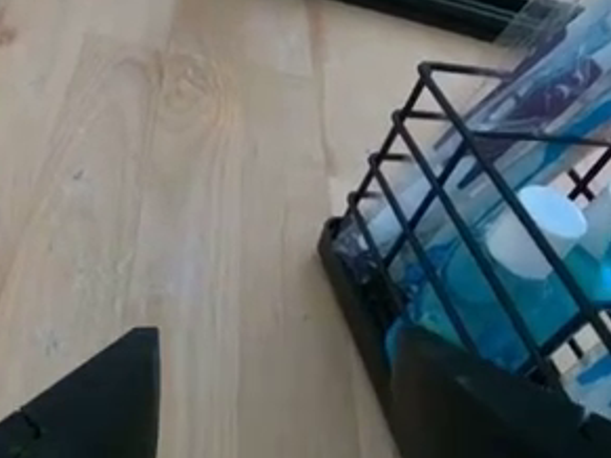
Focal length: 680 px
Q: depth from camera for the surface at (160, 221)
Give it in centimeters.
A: 30
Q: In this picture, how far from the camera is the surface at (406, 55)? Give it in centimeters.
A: 49
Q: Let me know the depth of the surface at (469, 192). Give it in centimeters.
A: 24
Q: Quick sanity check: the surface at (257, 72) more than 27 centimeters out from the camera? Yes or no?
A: Yes
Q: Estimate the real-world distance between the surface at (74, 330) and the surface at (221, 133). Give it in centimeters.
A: 15
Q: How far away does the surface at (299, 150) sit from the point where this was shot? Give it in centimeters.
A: 37
